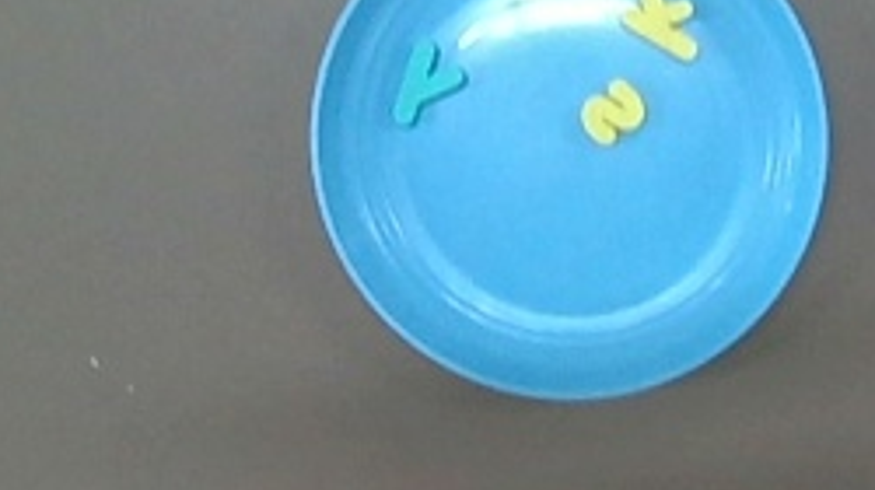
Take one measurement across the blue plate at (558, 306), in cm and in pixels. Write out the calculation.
Physical span ≈ 19.9 cm
Edges: (313, 141), (831, 141)
Apparent span = 831 - 313 = 518 px
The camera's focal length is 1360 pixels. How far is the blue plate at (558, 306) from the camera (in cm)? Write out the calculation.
Distance = focal length · physical span / apparent span = 1360 · 19.9 / 518 = 52.2 cm
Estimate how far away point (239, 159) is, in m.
0.544
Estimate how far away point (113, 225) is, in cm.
54.8
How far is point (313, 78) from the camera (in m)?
0.539
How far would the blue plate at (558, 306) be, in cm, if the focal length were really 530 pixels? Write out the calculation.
Distance = focal length · physical span / apparent span = 530 · 19.9 / 518 = 20.4 cm
